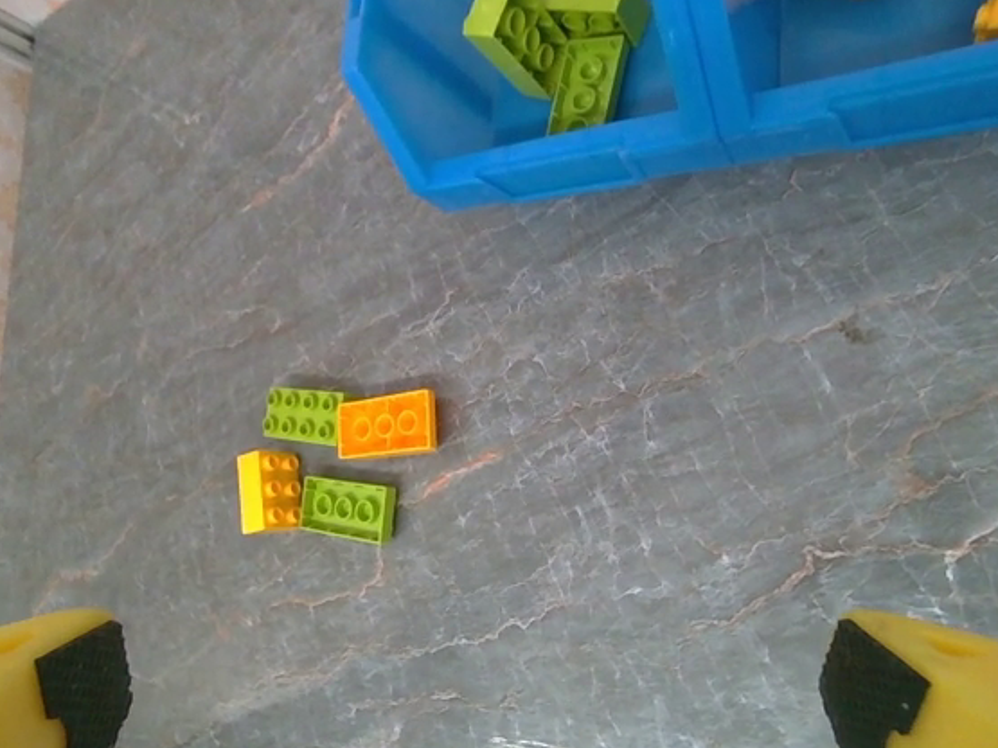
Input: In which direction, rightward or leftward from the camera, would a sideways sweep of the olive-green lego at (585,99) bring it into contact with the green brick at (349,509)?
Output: leftward
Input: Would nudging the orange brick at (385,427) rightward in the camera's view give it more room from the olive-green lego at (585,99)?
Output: no
